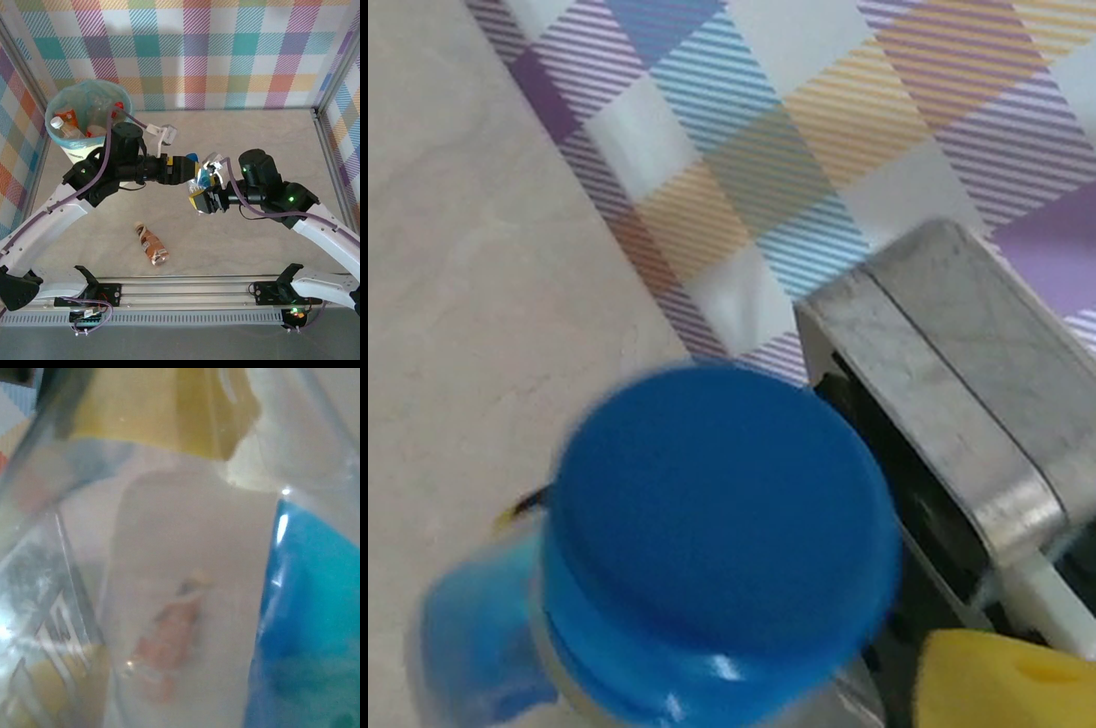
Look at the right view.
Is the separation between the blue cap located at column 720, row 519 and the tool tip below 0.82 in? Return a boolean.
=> false
